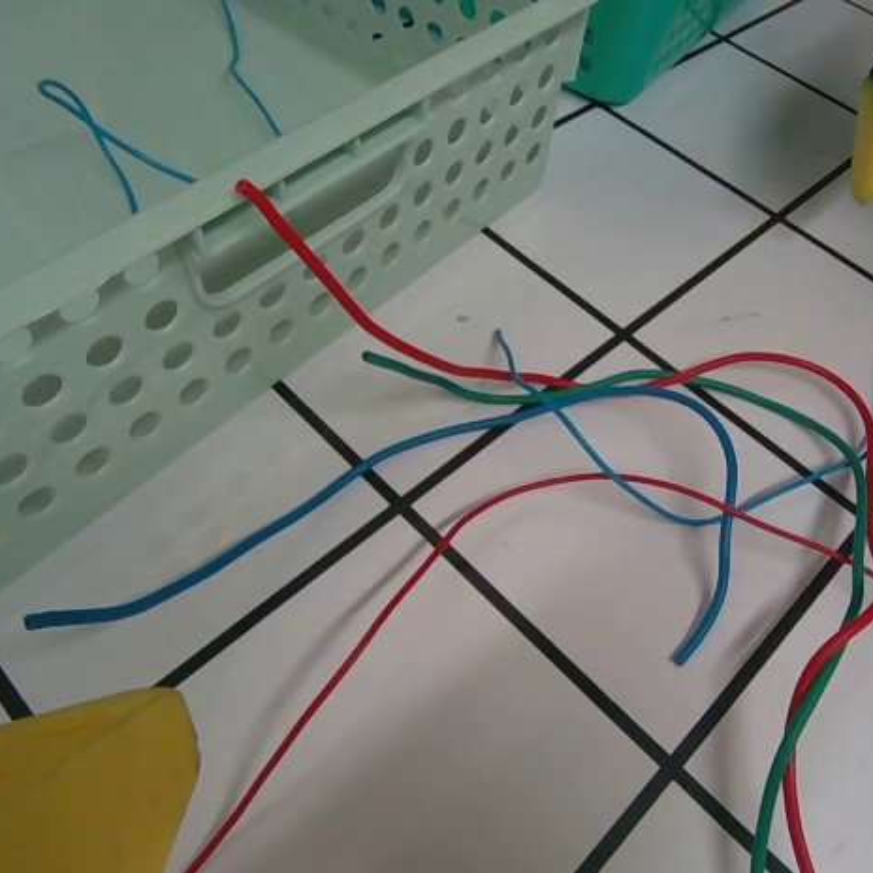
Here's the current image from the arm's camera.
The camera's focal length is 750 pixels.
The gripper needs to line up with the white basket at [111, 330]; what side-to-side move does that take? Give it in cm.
Something like 9.7cm left.
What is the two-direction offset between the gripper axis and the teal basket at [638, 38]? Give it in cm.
Shift 3.3cm right and 9.1cm up.
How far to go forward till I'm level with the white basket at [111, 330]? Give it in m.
0.087m or so.
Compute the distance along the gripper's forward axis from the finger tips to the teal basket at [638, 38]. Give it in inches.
10.8in more.
